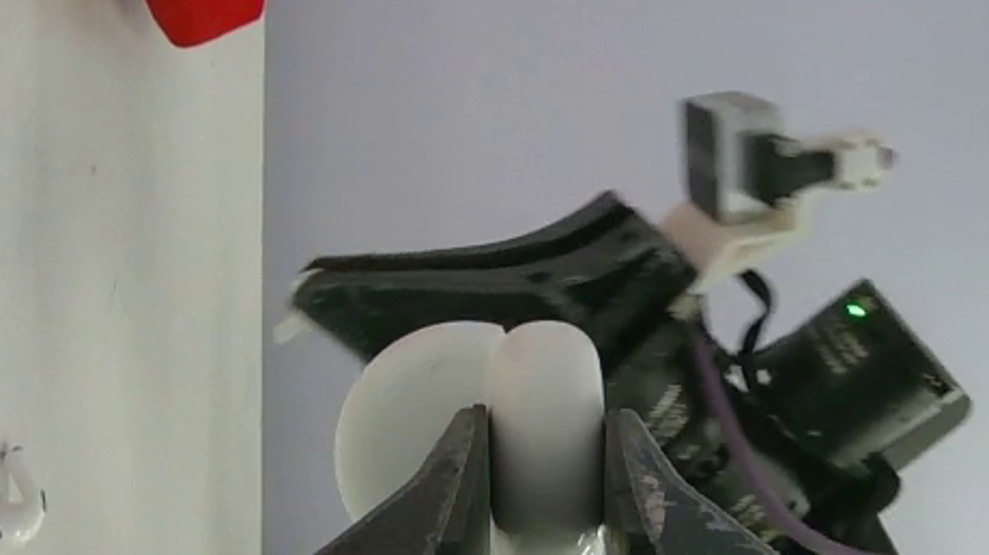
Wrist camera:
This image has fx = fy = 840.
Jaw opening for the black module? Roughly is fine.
0.06 metres
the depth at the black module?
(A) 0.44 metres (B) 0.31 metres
(B) 0.31 metres
